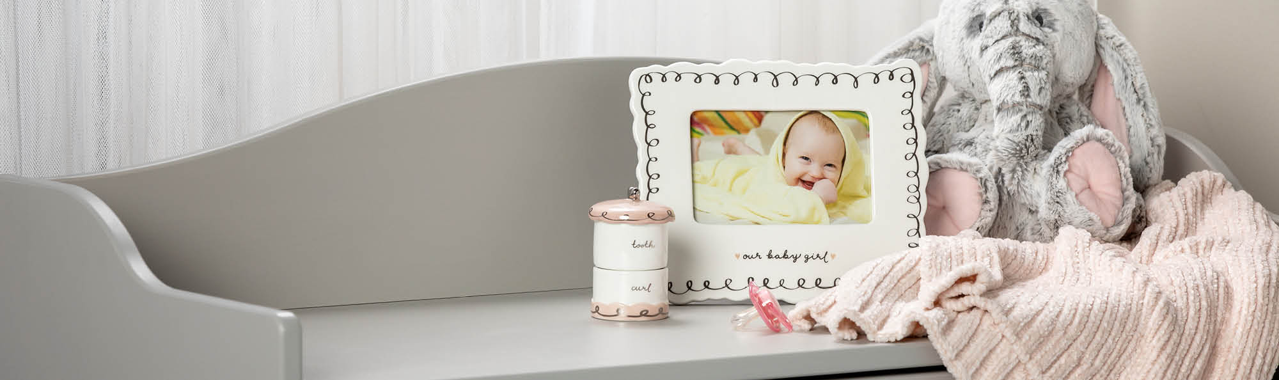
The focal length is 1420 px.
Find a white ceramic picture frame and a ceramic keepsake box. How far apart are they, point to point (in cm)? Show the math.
White ceramic picture frame: pixel (790, 242), depth ≈ 116.1 cm
Ceramic keepsake box: pixel (629, 260), depth ≈ 107.4 cm
Difference across the image ≈ 13.2 cm
Depth difference = 116.1 - 107.4 = 8.7 cm
Distance = √(difference across the image² + depth difference²) = √(13.2² + 8.7²) = 15.8 cm
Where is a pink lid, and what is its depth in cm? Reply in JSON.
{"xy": [630, 211], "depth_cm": 107.2}
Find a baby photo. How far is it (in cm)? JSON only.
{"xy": [780, 166], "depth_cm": 117.5}
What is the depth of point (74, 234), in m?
0.973
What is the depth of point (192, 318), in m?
0.897
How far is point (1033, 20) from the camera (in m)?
1.235
